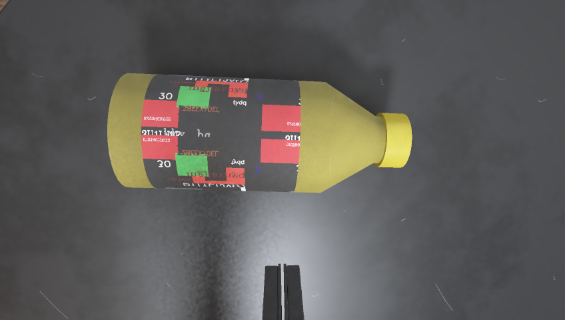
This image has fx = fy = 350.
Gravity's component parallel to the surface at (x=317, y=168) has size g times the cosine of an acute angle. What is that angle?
About 73 degrees
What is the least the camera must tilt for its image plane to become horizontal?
About 15 degrees
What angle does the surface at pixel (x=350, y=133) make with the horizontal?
About 35 degrees
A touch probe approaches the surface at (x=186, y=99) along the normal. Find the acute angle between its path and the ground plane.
About 47 degrees
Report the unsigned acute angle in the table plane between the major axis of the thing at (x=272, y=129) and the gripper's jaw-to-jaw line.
About 4 degrees
